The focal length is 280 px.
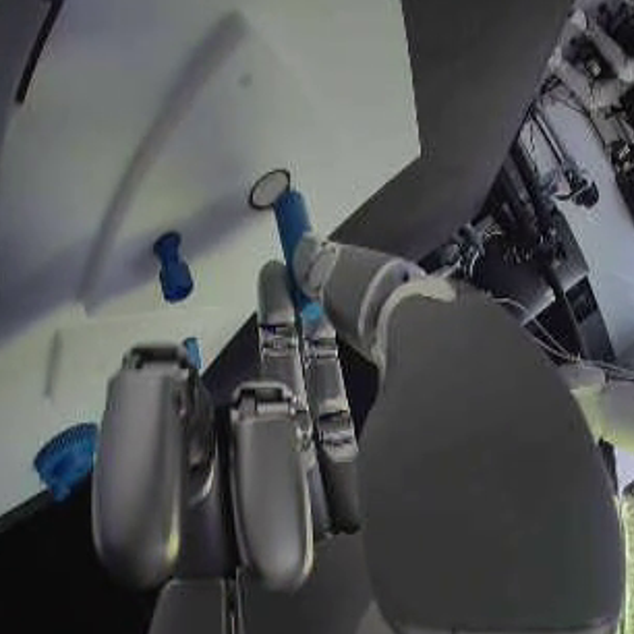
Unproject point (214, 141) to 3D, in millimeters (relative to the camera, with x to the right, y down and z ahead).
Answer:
(-38, -50, 93)

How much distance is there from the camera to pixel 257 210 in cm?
14.0

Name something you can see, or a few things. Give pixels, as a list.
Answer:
- blue peg (291,224)

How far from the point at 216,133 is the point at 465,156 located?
0.839 ft

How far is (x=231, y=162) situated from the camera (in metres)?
0.105

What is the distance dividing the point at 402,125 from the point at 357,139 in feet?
0.118

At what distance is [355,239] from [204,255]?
16.9 cm

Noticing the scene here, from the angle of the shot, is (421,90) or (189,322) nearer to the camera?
(421,90)

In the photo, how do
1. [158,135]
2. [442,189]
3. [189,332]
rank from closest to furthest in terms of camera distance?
[158,135] < [189,332] < [442,189]

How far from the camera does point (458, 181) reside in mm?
303

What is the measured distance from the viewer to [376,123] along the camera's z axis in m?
0.141

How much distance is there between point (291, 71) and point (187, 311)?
0.127m

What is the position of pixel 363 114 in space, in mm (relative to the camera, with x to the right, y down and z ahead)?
(20, -84, 131)

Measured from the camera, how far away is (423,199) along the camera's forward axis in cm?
29.5

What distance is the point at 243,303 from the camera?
22.5cm

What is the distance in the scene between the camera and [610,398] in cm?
27.5

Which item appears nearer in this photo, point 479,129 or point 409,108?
point 409,108

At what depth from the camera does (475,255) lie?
1.152 meters
